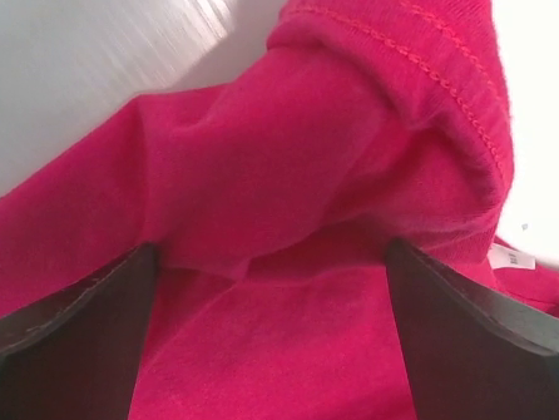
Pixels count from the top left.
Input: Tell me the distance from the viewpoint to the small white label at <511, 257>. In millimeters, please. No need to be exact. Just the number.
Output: 193
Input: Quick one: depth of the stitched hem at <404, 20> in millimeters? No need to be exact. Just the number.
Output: 108
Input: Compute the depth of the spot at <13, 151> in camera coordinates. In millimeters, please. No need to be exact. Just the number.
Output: 133
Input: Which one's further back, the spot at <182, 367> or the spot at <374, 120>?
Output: spot at <182, 367>
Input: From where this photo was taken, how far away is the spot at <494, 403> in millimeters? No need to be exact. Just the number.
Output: 80
